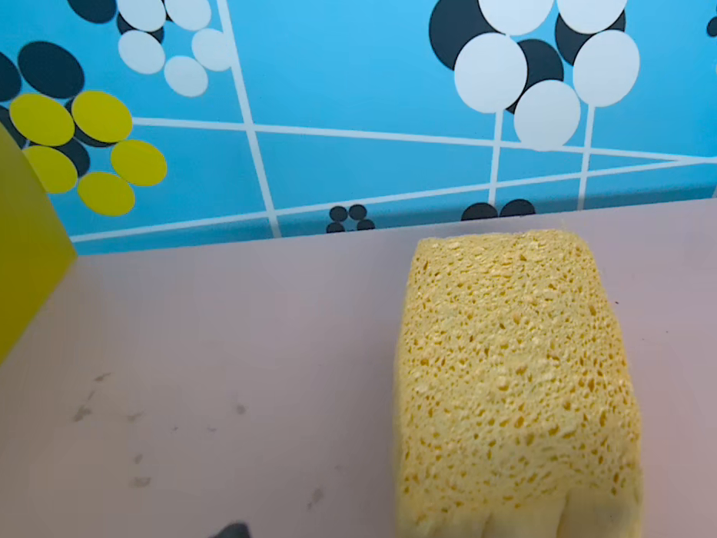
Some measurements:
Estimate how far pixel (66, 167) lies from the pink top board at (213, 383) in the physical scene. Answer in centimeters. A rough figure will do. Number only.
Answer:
30
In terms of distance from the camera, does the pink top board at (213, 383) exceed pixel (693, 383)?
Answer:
yes
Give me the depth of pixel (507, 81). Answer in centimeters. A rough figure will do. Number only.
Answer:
39
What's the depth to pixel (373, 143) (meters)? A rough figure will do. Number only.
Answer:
0.43
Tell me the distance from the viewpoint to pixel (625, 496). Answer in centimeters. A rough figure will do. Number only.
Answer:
12
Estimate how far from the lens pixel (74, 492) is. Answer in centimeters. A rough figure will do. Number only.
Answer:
19
